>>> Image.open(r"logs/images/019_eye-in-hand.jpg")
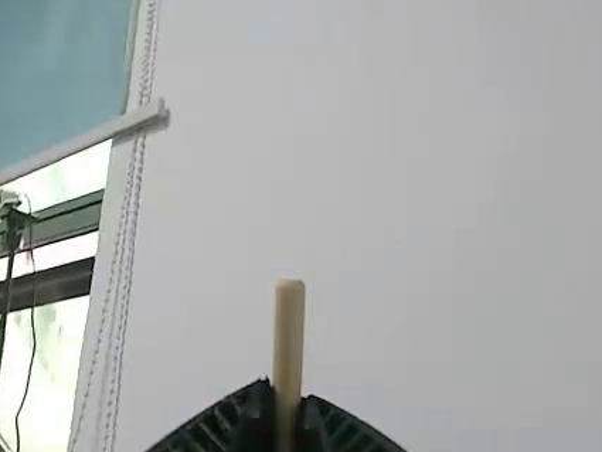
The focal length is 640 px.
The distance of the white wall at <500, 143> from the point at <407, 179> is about 8.5 centimetres.
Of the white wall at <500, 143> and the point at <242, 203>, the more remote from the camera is the point at <242, 203>.
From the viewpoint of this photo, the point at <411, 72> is 61.6 centimetres away.
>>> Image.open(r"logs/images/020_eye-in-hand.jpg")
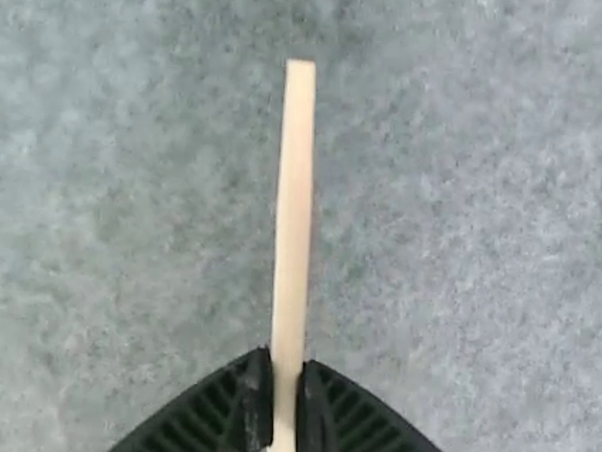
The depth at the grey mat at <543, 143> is 25.5 centimetres.
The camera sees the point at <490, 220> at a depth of 25.9 centimetres.
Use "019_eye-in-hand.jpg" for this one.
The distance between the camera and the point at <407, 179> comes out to 57.3 centimetres.
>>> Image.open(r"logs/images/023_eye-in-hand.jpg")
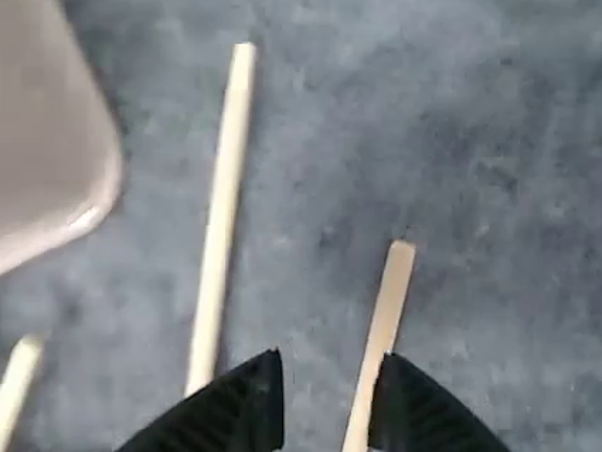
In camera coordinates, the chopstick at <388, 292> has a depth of 14.1 centimetres.
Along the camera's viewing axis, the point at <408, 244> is 14.0 centimetres out.
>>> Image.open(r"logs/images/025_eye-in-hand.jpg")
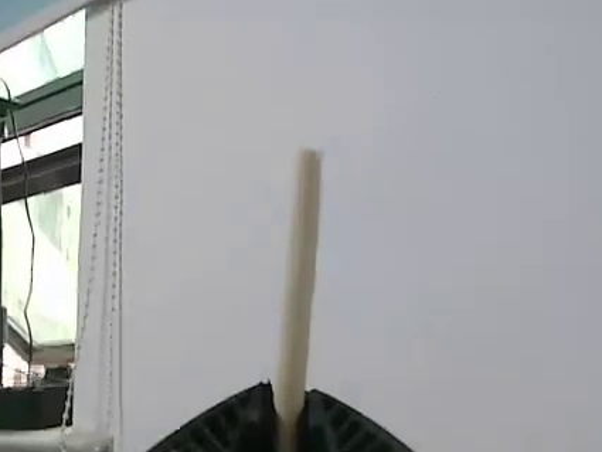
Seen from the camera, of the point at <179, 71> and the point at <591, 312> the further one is the point at <179, 71>.
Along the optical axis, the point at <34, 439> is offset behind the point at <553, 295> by 23.8 centimetres.
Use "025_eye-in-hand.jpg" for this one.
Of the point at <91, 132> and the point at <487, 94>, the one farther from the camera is the point at <91, 132>.
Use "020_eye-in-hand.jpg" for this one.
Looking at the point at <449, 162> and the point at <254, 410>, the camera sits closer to the point at <254, 410>.
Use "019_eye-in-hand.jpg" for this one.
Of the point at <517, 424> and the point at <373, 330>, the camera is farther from the point at <373, 330>.
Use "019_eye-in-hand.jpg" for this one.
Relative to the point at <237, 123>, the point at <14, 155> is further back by 25.2 centimetres.
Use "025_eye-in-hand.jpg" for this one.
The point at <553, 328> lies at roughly 42.0 centimetres from the camera.
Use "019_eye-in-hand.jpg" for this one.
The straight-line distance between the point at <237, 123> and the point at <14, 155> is 42.9 centimetres.
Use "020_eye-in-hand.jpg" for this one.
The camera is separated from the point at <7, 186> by 27.5 centimetres.
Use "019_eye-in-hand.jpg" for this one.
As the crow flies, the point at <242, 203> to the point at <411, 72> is 21.1 centimetres.
